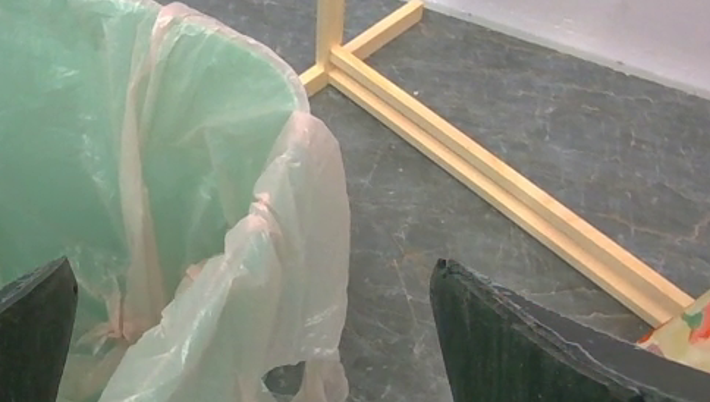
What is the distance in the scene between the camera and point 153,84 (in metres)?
0.32

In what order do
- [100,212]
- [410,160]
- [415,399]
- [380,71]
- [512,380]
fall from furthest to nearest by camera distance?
[380,71] → [410,160] → [415,399] → [100,212] → [512,380]

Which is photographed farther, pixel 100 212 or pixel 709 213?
pixel 709 213

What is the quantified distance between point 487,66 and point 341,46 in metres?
0.16

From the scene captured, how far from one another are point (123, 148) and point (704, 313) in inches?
11.14

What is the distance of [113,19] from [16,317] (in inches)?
9.53

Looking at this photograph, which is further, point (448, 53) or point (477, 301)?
point (448, 53)

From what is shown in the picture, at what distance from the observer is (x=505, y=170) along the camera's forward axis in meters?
0.55

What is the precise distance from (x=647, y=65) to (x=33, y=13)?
592 mm

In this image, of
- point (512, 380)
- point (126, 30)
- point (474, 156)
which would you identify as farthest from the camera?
point (474, 156)

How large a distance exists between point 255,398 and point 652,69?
0.57 meters

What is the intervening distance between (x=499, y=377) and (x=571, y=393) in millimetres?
25

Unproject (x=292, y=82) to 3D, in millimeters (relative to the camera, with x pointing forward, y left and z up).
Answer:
(282, 28, 53)

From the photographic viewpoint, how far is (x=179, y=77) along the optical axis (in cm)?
31.0

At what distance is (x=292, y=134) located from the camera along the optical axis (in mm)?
263

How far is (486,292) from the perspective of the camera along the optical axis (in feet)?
0.40

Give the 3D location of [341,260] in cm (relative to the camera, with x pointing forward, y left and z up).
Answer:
(31.0, 0.8, -2.9)

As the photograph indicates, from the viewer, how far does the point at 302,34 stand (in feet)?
2.24

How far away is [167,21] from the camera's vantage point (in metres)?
0.30

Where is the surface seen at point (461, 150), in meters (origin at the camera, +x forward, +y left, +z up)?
(0.565, -0.089, 0.044)

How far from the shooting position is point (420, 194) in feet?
1.90

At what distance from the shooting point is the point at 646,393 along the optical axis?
0.08 meters

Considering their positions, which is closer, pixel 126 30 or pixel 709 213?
pixel 126 30
